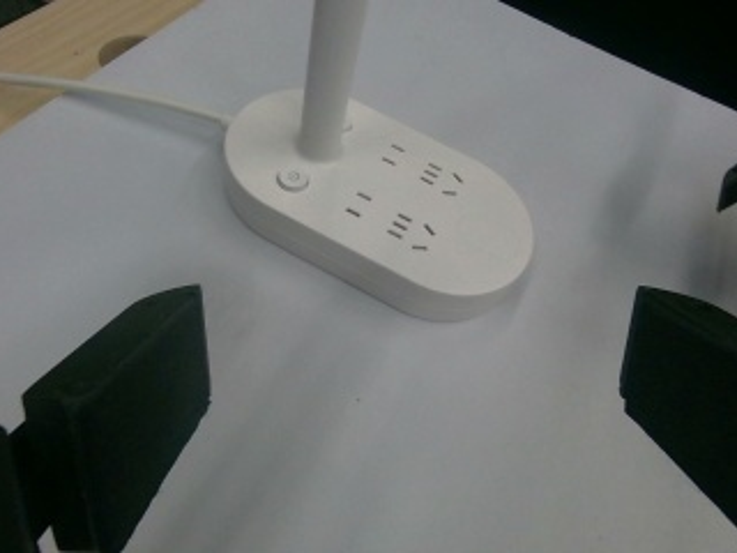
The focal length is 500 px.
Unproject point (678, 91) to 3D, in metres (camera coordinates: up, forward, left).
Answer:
(0.162, 0.432, -0.270)

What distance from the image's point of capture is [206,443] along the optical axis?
21.5 centimetres

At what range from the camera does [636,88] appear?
0.423 m

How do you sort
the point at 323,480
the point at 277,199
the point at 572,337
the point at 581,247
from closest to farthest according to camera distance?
the point at 323,480 → the point at 277,199 → the point at 572,337 → the point at 581,247

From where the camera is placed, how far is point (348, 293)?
0.267 m

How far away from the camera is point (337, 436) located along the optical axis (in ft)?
0.746

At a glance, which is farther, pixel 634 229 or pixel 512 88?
pixel 512 88

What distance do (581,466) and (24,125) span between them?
35.4cm

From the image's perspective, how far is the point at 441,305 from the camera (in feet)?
0.826

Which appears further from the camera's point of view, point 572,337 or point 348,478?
point 572,337

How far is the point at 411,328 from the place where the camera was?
0.263 m

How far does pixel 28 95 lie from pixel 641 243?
41.4 centimetres

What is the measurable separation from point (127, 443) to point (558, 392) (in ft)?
0.774

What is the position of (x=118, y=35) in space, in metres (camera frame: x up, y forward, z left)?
(0.182, 0.372, 0.188)

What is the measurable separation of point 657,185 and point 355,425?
0.287 m

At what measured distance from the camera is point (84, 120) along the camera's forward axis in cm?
29.3

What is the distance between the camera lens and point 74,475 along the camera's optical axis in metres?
0.061
